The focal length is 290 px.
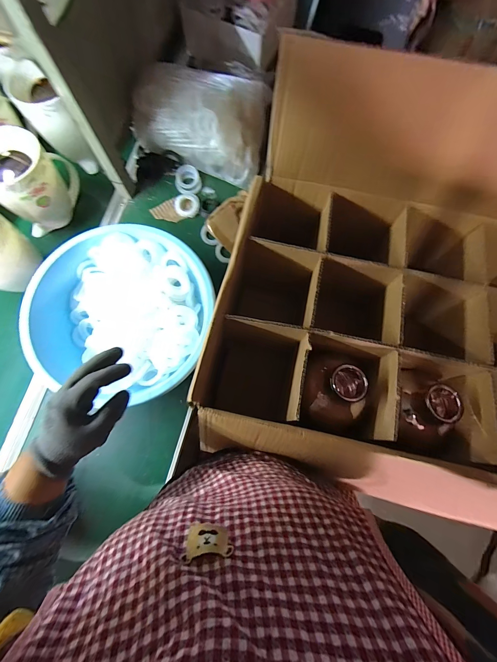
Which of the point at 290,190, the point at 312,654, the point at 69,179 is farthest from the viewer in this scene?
the point at 69,179

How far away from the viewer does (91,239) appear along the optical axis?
24.12 inches

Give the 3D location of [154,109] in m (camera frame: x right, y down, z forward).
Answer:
(-0.224, -0.529, 0.691)

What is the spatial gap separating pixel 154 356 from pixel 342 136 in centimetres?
52.2

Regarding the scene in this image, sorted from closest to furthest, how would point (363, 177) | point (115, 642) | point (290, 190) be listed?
1. point (115, 642)
2. point (363, 177)
3. point (290, 190)

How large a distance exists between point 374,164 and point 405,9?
138.0 centimetres

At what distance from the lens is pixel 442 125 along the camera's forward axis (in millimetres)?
385

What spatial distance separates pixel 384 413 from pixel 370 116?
415 millimetres

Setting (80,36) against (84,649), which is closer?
(84,649)

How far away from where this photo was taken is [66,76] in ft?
1.641

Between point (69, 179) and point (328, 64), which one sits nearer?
point (328, 64)

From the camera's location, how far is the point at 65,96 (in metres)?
0.528

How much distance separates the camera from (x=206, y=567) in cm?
23.9

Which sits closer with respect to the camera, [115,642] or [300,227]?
[115,642]

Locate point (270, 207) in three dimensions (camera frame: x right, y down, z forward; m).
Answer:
(0.047, -0.263, 0.617)

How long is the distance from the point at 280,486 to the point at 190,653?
171 mm

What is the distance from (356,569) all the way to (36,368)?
2.044 feet

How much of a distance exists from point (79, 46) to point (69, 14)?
1.52 inches

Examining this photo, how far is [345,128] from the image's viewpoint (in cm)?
41.6

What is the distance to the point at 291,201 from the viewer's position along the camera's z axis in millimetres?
621

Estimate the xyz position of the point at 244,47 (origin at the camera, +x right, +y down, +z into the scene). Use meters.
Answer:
(-0.010, -0.773, 0.791)

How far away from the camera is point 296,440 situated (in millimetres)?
374

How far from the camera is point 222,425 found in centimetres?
38.3
